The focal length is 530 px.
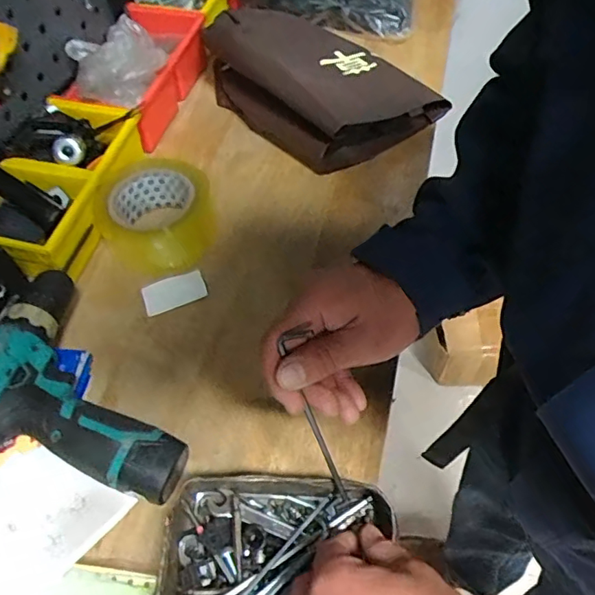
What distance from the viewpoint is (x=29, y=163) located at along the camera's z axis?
0.552 metres

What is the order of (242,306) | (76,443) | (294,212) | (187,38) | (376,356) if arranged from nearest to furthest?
1. (376,356)
2. (76,443)
3. (242,306)
4. (294,212)
5. (187,38)

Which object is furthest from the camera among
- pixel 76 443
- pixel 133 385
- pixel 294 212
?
pixel 294 212

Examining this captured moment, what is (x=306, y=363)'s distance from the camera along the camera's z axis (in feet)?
1.128

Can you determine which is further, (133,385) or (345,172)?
(345,172)

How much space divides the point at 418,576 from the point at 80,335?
0.375 meters

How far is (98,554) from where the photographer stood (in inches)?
16.09

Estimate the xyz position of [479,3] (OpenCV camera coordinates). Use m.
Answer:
(0.290, -0.469, 0.844)

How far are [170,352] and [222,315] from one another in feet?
0.210

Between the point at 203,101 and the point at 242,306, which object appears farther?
the point at 203,101

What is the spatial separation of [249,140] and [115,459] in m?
0.429

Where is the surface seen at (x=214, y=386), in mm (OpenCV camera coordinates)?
(-76, 82, 484)

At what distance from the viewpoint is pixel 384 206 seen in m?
0.605

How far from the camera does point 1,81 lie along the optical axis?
0.562m

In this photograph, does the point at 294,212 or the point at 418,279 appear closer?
the point at 418,279

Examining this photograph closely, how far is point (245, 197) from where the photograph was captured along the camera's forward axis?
60.3 centimetres

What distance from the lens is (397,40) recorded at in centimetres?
75.4

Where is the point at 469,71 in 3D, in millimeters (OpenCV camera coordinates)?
(286, -376, 877)

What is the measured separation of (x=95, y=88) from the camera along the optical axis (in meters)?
0.588

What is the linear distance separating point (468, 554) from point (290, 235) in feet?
2.455

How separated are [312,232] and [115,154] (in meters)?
0.233

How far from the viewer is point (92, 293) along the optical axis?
54.4cm

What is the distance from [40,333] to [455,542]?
830mm
